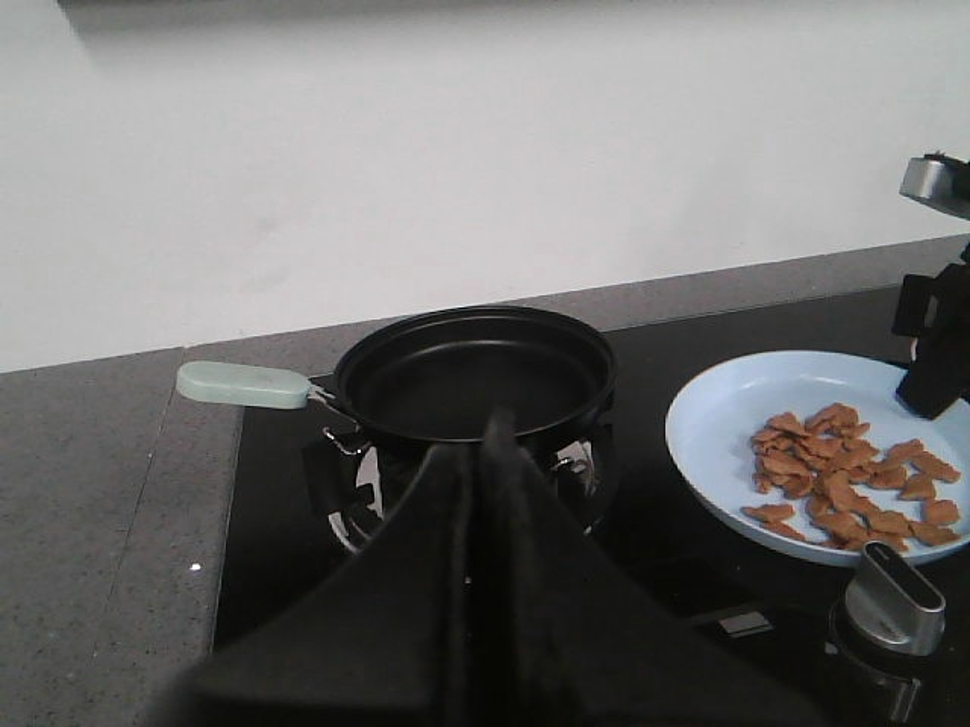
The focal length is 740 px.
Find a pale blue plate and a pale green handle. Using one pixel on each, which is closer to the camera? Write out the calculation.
Pale blue plate: pixel (729, 400), depth ≈ 52.2 cm
Pale green handle: pixel (214, 382), depth ≈ 37.0 cm
Comparison: 37.0 < 52.2
Closer to the camera: pale green handle
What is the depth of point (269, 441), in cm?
53.3
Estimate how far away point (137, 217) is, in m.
0.621
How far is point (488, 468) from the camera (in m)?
0.110
